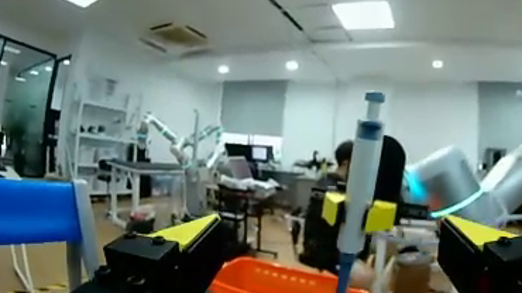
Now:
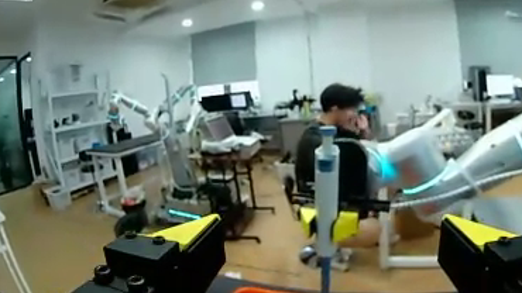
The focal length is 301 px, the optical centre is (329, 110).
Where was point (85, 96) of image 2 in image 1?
[114, 112]
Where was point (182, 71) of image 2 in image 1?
[211, 113]
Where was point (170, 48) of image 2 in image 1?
[202, 90]
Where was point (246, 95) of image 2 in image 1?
[268, 149]
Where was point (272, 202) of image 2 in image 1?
[277, 248]
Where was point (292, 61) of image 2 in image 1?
[317, 124]
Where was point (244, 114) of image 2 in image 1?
[263, 167]
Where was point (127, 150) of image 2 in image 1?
[148, 169]
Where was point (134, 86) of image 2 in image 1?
[163, 117]
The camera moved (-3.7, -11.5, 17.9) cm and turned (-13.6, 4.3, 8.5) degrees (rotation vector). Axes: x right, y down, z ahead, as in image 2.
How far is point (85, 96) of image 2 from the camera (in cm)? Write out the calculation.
In image 1: (114, 112)
Lens distortion: too large to triangulate
Estimated depth ≈ 349.9 cm
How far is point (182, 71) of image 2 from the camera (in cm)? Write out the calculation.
In image 1: (211, 113)
Lens distortion: too large to triangulate
Estimated depth ≈ 578.0 cm
